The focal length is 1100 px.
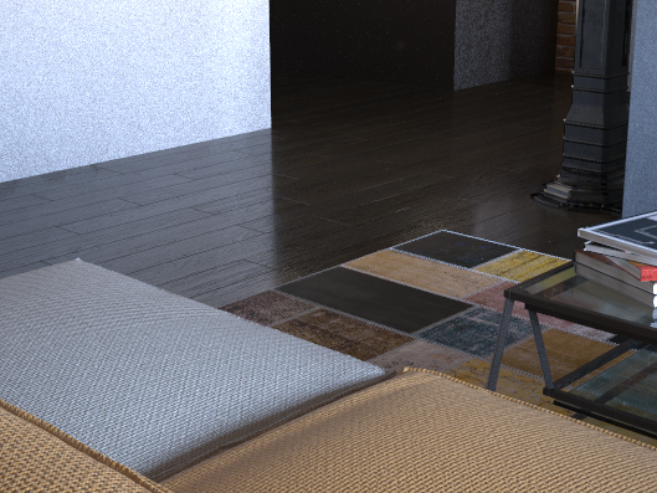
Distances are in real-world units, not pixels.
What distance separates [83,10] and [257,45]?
3.33 ft

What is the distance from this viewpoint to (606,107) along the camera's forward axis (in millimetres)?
3945

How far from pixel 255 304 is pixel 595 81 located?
1657mm

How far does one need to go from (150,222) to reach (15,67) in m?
1.03

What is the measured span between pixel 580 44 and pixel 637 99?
15.6 inches

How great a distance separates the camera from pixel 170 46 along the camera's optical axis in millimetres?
4892

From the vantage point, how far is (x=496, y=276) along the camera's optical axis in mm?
3243

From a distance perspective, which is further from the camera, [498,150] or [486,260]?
[498,150]

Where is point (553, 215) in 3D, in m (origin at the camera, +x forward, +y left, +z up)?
(3.90, -0.79, 0.11)

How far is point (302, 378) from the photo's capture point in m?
1.71

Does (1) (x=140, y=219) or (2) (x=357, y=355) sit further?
(1) (x=140, y=219)

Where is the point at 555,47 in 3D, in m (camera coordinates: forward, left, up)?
(7.24, -1.49, 1.31)

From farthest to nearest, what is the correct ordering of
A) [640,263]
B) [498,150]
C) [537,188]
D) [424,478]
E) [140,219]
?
[498,150] → [537,188] → [140,219] → [640,263] → [424,478]

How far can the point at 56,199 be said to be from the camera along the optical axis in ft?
13.6

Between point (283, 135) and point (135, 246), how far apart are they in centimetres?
182

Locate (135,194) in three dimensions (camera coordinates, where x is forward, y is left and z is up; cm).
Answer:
(421, 74, 20)

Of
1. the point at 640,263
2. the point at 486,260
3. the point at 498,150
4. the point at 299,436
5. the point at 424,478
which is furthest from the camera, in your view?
the point at 498,150

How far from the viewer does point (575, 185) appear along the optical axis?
4.03 m

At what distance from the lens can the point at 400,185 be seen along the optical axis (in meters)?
4.32

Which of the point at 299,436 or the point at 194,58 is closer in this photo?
the point at 299,436

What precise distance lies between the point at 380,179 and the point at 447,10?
233cm

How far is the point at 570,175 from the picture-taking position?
408 cm

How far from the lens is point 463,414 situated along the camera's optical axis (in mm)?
1508
